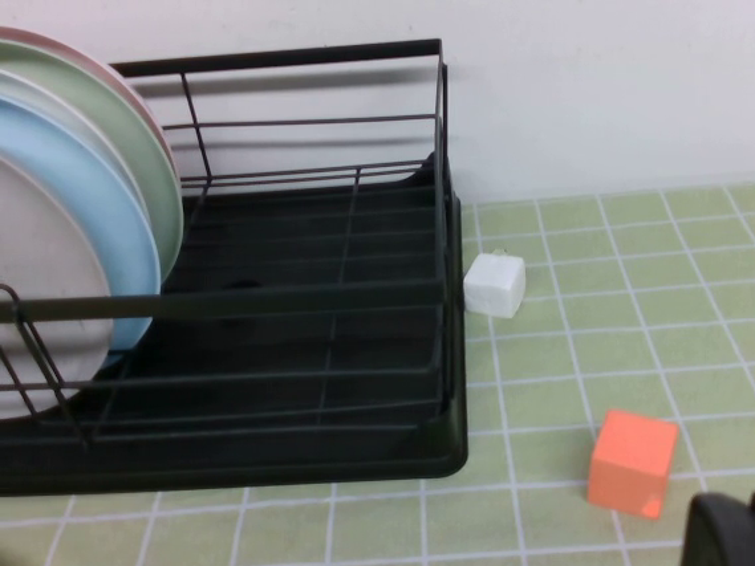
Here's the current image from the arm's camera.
proximity winner the white cube near <494, 284> vs the orange cube near <633, 461>	orange cube
required jaw opening for the orange cube near <633, 461> (mm)	38
object width the white cube near <494, 284> (mm)	45
